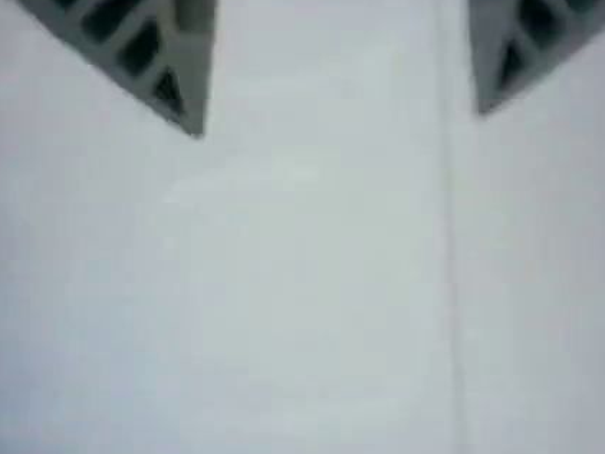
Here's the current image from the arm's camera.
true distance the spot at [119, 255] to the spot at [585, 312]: 19 cm
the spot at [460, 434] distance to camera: 26 cm
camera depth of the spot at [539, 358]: 27 cm
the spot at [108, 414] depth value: 25 cm
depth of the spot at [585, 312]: 27 cm
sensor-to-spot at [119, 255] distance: 27 cm
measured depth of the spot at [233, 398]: 26 cm
